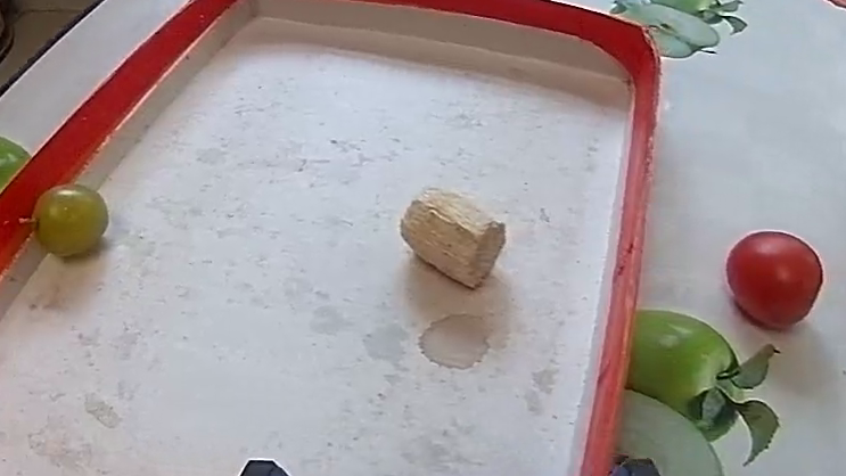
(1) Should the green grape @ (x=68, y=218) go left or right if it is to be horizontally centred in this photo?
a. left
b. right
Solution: b
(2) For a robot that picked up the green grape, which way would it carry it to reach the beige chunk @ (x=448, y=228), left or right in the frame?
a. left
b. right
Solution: b
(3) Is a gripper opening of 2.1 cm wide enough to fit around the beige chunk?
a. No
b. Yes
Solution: a
